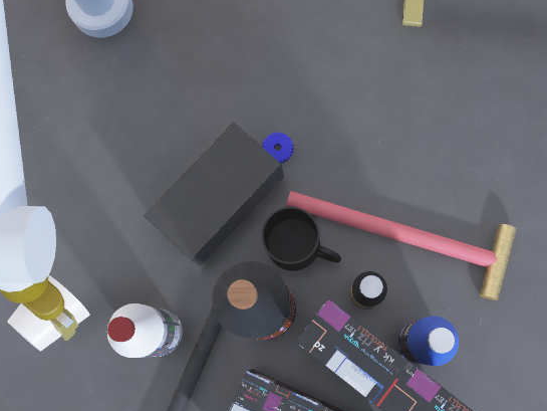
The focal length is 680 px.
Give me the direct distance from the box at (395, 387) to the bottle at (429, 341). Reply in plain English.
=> Best guess: 17 centimetres.
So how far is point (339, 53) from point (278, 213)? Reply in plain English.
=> Close to 30 centimetres.
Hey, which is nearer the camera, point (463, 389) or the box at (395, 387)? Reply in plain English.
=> The box at (395, 387) is closer to the camera.
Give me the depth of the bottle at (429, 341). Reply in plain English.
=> Somewhere near 80 centimetres.
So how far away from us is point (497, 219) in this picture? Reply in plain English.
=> It's roughly 102 centimetres from the lens.
